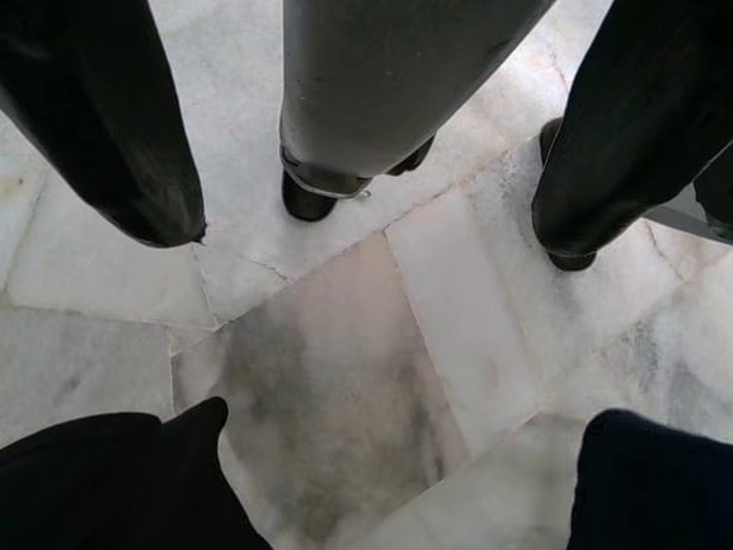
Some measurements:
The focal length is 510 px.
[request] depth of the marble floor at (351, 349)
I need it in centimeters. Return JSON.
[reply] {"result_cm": 62.7}
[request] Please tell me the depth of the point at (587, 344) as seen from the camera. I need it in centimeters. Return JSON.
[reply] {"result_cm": 66.5}
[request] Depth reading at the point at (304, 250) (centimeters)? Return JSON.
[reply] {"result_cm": 62.2}
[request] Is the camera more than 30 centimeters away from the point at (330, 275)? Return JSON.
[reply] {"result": true}
